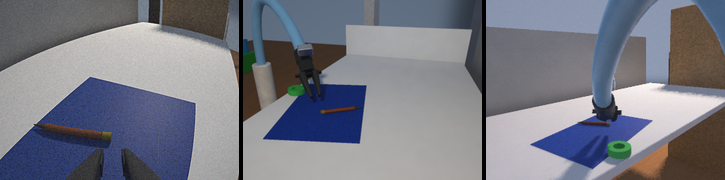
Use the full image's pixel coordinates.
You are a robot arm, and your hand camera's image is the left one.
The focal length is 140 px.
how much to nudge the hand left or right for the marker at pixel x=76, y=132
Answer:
5.1 cm left
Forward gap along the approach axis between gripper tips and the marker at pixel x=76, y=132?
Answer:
around 5.8 cm
